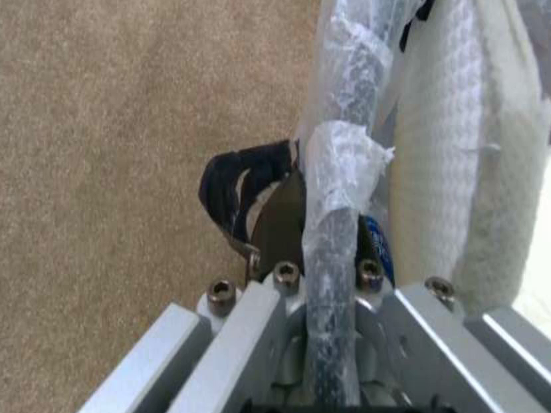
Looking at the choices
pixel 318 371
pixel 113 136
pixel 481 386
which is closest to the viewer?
pixel 481 386

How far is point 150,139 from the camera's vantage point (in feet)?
1.282

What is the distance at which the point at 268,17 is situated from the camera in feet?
1.683

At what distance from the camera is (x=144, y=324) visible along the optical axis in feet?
1.104

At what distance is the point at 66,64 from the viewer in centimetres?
37.8

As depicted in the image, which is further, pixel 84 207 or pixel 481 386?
pixel 84 207

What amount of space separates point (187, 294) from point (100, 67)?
0.771ft

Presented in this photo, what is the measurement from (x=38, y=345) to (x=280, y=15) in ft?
1.511

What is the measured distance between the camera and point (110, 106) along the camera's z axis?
15.12 inches

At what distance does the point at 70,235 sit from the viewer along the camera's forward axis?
33.4 centimetres

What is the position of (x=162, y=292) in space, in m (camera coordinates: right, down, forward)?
(-0.122, 0.069, 0.351)

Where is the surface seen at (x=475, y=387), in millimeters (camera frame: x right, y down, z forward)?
(39, 27, 64)

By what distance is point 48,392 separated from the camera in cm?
29.5

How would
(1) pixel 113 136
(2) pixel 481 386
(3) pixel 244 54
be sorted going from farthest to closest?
1. (3) pixel 244 54
2. (1) pixel 113 136
3. (2) pixel 481 386

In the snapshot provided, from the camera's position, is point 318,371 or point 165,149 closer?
point 318,371

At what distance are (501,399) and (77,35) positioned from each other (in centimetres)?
47.6

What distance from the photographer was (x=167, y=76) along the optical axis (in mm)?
422

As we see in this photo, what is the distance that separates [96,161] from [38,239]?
82 millimetres

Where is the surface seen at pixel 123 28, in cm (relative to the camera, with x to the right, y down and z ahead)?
(-19.8, -17.4, 41.7)

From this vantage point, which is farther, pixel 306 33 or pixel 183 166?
pixel 306 33

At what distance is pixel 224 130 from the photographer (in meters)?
0.430

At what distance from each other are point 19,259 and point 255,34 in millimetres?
370

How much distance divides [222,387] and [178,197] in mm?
338
